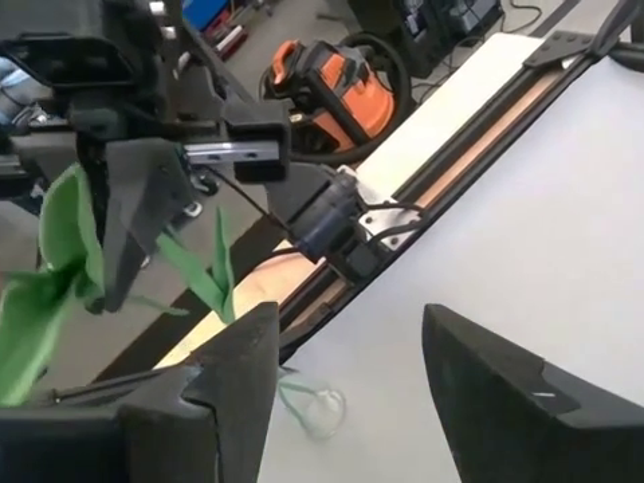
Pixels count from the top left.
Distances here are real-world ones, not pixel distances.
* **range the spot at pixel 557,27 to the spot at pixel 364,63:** 82.9 cm
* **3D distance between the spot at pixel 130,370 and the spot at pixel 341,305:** 191.5 cm
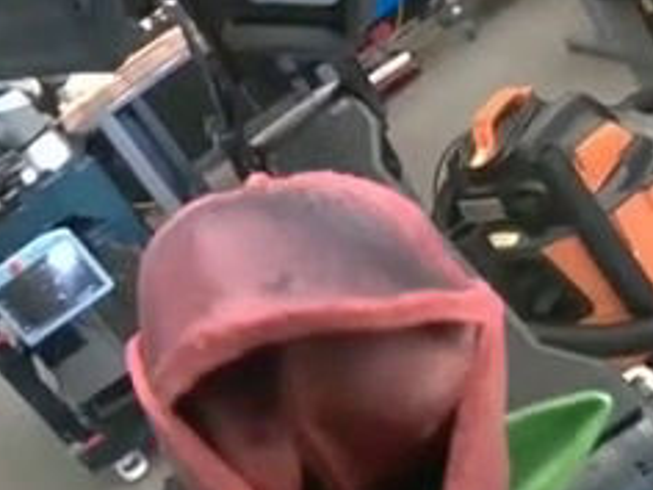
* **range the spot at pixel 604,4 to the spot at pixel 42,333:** 167.6 cm
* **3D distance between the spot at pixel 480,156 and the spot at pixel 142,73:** 107.0 cm
